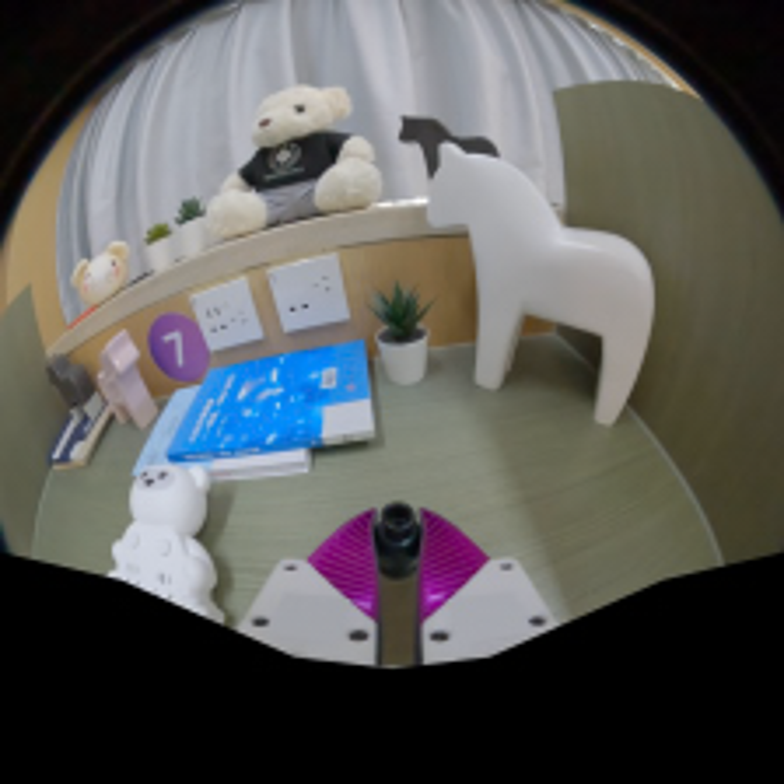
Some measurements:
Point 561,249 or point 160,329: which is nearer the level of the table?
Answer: point 160,329
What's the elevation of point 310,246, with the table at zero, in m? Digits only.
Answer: 0.164
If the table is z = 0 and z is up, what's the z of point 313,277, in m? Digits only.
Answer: 0.128
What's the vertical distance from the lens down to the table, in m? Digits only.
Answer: 0.213
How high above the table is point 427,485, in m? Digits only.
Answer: 0.000
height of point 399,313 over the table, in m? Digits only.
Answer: 0.081
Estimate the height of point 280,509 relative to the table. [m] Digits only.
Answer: 0.000
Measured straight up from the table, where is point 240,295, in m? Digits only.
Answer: 0.128
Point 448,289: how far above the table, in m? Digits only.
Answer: 0.084
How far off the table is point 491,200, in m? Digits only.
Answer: 0.202
